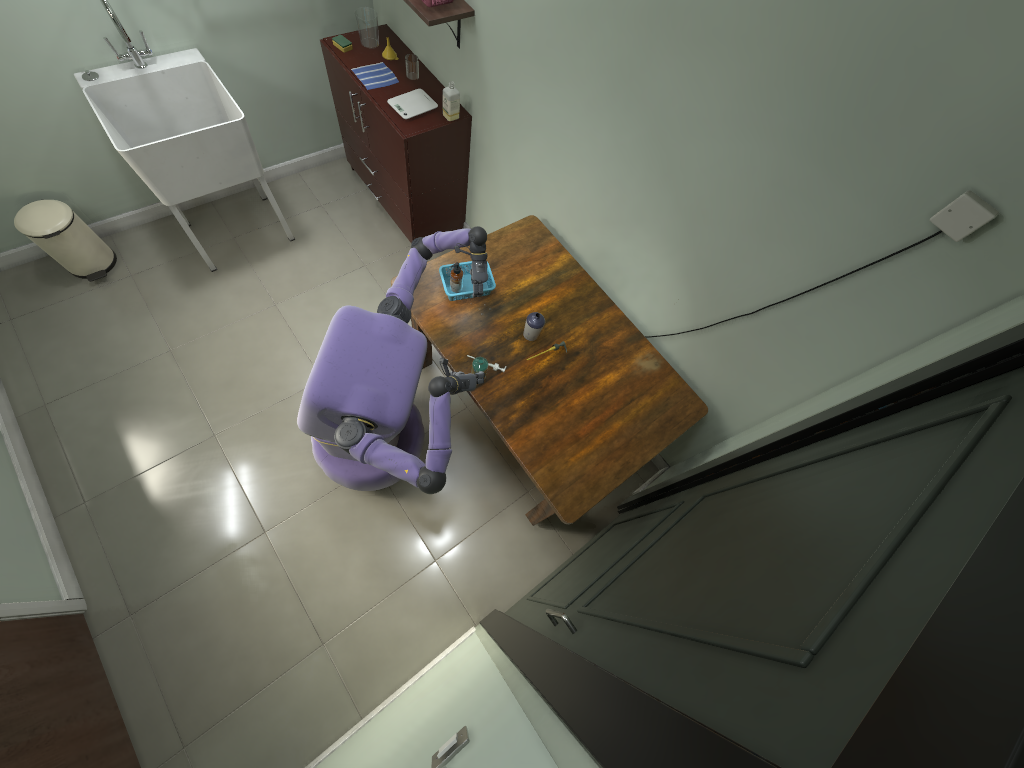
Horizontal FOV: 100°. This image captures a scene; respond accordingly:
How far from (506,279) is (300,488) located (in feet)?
4.950

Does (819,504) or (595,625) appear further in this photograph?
(595,625)

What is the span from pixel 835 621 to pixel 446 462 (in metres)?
1.020

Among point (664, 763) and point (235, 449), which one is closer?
point (664, 763)

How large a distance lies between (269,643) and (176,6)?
3045 millimetres

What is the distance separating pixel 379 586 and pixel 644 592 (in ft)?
5.029

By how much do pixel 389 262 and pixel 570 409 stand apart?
1786 millimetres

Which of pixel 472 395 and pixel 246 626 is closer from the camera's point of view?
pixel 472 395

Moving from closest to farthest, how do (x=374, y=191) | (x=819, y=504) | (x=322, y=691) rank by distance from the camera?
(x=819, y=504), (x=322, y=691), (x=374, y=191)

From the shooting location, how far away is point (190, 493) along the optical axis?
85.04 inches

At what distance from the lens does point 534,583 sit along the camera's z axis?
2222mm

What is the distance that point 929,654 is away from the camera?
1.099 feet

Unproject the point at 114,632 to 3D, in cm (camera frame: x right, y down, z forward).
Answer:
(-174.5, 109.1, 189.3)

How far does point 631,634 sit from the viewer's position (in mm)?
868

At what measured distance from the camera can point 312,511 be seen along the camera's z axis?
2.208 metres

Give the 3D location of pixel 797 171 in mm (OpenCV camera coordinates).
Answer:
(807, -600, 1218)

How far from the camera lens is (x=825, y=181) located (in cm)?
117.6

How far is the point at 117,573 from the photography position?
78.01 inches

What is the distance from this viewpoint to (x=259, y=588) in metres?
2.038

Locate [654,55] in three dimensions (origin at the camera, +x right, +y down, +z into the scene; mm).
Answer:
(456, -1050, 1379)

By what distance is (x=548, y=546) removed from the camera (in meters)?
2.307

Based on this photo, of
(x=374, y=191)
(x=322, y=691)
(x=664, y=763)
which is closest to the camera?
(x=664, y=763)

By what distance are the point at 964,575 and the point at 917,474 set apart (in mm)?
373
